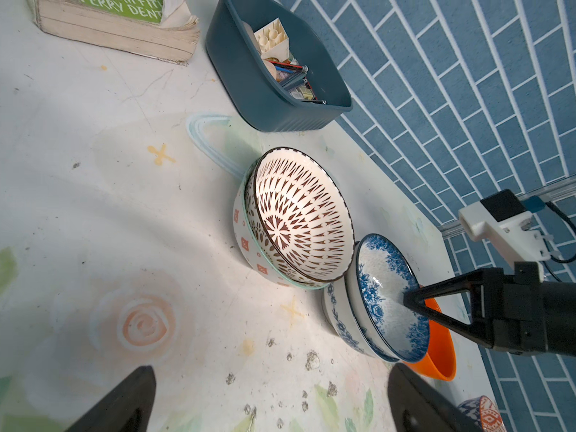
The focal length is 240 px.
[INFO] farther target (the surface at (96, 364), the surface at (399, 290)): surface at (399, 290)
[INFO] the surface at (112, 33) distance from viewpoint (millimetres): 205
[INFO] the surface at (448, 151) distance from viewpoint (millimetres): 663
